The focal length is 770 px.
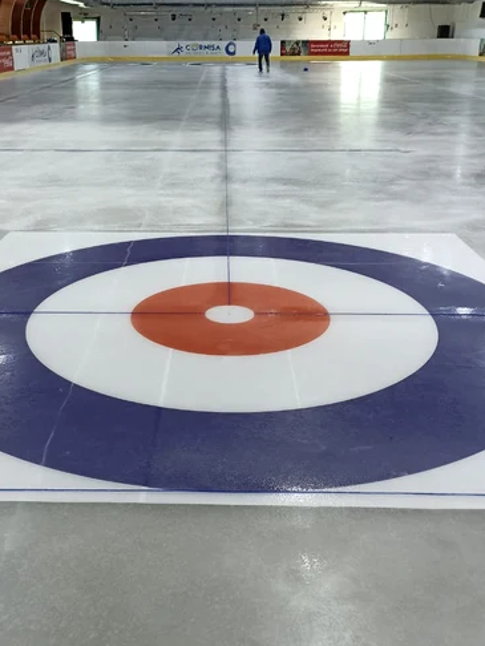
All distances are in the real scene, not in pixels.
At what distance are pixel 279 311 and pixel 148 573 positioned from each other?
100 inches

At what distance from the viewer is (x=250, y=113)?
16033mm

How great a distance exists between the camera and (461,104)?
17945mm

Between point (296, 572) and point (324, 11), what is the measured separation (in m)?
50.5

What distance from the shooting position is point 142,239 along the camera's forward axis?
20.8ft

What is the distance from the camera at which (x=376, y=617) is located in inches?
89.4

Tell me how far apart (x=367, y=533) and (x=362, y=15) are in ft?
167

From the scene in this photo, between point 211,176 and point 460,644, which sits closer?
point 460,644

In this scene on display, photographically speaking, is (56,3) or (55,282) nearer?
(55,282)

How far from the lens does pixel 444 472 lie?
10.0ft

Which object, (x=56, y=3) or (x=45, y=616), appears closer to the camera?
(x=45, y=616)

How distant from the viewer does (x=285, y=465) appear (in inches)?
121

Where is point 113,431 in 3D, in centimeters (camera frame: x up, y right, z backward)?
(-47, -56, -331)

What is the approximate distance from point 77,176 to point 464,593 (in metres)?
7.85

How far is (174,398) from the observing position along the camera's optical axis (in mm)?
3638

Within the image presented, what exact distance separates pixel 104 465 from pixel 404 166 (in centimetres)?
784

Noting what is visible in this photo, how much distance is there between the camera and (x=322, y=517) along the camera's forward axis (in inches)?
108

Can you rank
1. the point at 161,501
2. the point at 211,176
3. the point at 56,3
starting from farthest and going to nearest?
the point at 56,3, the point at 211,176, the point at 161,501

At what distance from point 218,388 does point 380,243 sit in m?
3.01

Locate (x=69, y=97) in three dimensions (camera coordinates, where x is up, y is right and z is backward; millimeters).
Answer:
(6159, -4723, -20466)

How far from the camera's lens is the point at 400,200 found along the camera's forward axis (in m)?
8.02

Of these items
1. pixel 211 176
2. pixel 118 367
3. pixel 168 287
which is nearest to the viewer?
pixel 118 367

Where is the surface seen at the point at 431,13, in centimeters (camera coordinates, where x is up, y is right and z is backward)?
(2014, 1229, -4950)
